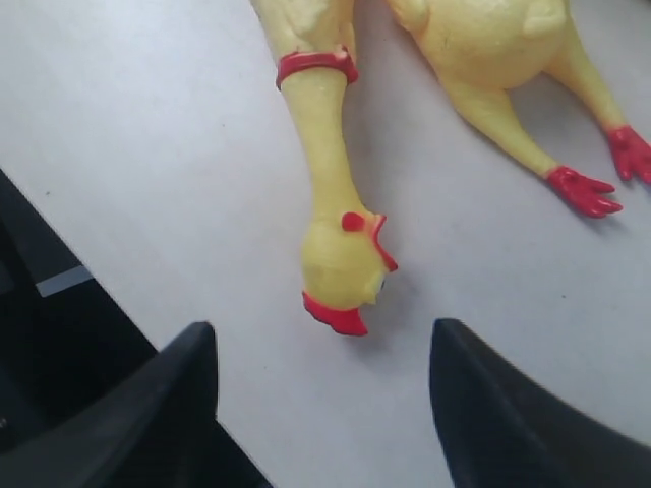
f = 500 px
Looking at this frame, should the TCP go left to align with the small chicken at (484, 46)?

Nope

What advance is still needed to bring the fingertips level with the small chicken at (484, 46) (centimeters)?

20.5 cm

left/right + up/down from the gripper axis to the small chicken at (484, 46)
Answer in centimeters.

Right 9.5 cm, up 6.6 cm

